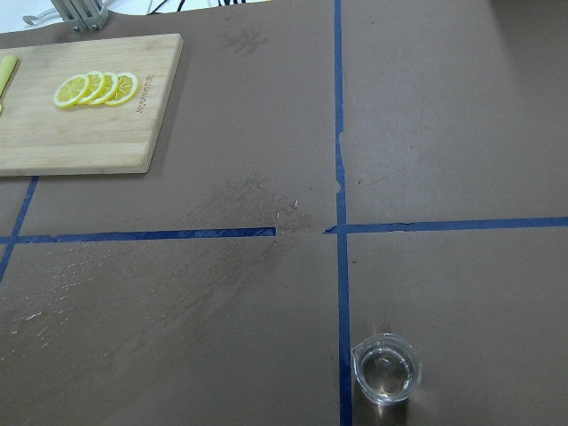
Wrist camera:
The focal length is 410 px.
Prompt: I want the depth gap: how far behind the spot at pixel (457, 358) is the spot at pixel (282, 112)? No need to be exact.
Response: 0.17 m.

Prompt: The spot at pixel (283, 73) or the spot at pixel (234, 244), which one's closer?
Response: The spot at pixel (234, 244).

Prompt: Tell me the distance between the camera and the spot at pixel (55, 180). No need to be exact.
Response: 0.53 m.

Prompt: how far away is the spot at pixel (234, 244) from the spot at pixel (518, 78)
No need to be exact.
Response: 0.39 m.

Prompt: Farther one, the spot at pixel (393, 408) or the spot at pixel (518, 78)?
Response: The spot at pixel (518, 78).

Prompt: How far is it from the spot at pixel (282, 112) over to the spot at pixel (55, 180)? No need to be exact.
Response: 0.30 m.

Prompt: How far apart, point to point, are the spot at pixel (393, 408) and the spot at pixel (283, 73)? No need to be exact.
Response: 0.42 m.

